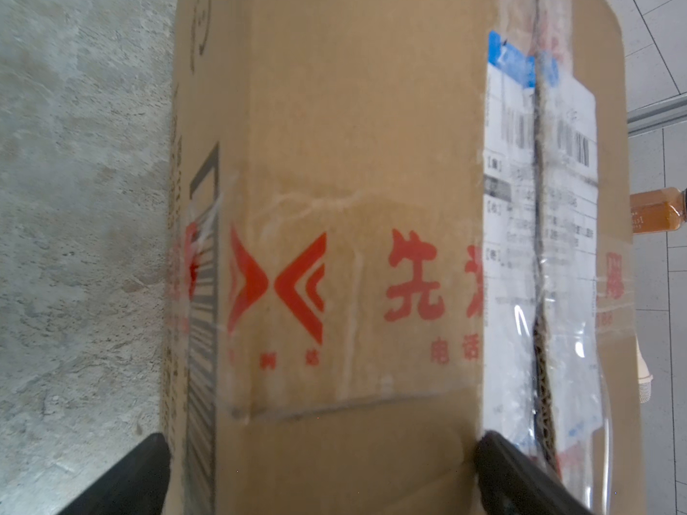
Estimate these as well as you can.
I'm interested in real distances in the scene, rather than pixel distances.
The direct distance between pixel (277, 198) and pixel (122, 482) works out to 7.0cm.
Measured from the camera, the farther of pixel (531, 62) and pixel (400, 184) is pixel (531, 62).
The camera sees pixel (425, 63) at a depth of 8.6cm.
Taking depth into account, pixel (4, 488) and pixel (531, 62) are 24.3cm apart.
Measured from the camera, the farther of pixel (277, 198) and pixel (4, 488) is pixel (4, 488).
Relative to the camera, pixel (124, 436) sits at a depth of 13.8cm.
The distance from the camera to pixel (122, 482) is 7.0cm.
